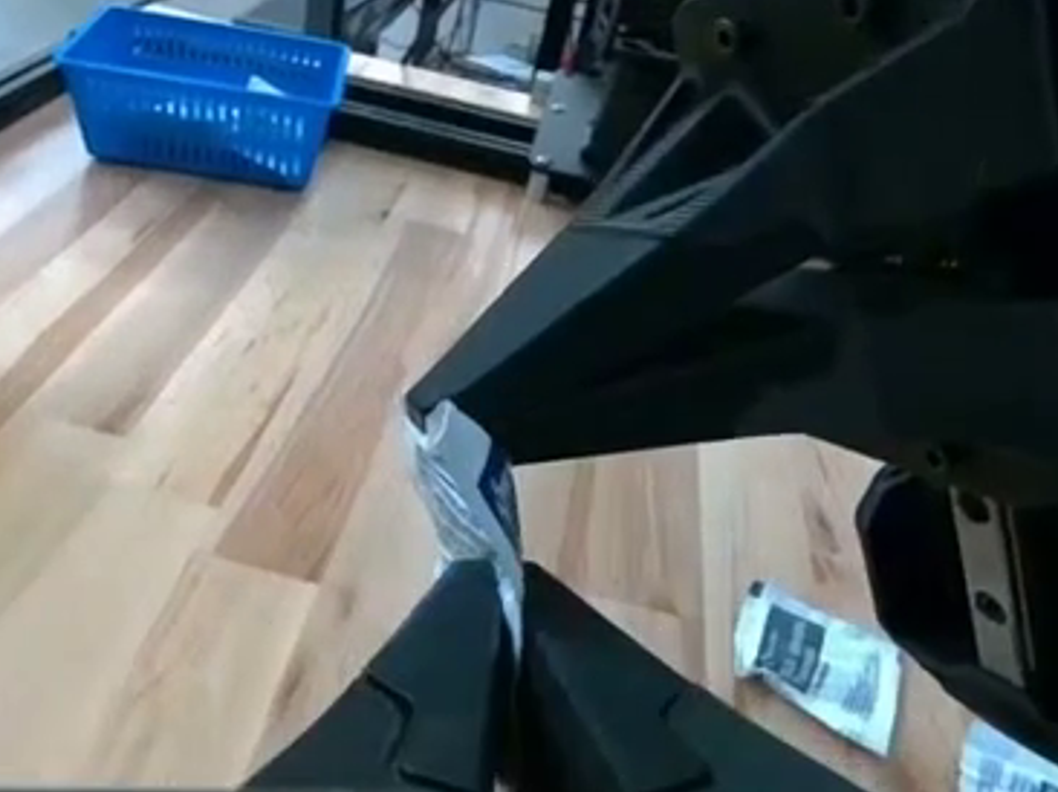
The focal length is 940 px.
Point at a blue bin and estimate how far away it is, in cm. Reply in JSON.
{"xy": [209, 99], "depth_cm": 50.9}
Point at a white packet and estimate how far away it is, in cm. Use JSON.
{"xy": [819, 657], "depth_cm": 32.7}
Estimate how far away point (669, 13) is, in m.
0.518
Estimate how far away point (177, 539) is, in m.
0.323
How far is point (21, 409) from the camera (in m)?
0.363
